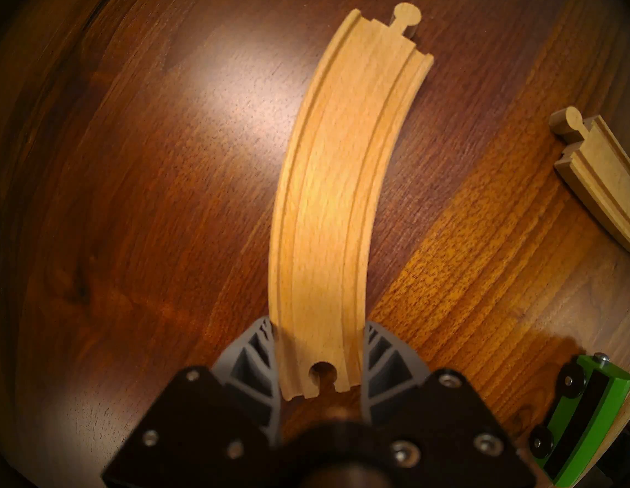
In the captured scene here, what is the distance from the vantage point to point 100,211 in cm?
11.9

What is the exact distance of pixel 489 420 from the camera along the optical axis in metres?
0.055

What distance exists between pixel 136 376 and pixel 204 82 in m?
0.150

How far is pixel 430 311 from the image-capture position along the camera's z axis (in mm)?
119

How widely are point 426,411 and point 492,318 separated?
8.4 cm

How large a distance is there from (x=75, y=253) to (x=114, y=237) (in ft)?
0.093

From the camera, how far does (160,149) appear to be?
4.56 inches

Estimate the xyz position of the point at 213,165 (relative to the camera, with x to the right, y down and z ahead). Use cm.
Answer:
(-4.4, -3.5, 11.6)

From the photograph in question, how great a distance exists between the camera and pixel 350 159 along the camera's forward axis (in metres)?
0.103

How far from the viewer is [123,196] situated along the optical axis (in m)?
0.118

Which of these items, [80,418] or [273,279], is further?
[80,418]

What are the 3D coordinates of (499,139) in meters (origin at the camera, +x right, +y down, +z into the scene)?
(0.084, -0.048, 0.111)

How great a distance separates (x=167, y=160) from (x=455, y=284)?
14.3 cm

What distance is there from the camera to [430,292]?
11.9 centimetres

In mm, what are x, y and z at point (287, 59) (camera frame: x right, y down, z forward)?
(-12, -81, 111)

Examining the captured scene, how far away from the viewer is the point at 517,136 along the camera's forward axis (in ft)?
0.363

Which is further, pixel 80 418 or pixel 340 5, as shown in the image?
pixel 80 418

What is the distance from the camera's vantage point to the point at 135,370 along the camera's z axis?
12.7 cm

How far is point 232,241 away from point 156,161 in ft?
0.167

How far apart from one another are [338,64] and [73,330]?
18.7cm
